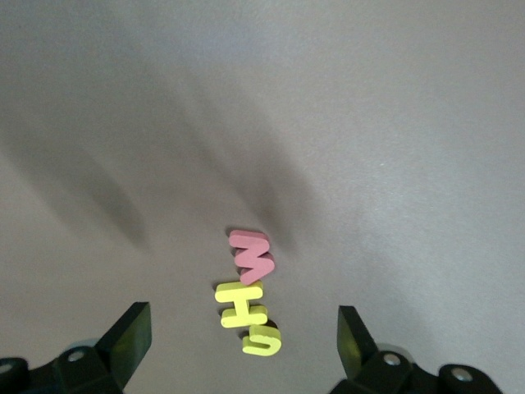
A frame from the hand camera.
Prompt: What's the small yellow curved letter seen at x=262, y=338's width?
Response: 27 millimetres

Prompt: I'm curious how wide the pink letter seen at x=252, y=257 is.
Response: 22 millimetres

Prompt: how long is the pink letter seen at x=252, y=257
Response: 32 millimetres

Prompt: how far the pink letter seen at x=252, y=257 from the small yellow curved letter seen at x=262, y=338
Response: 59 millimetres

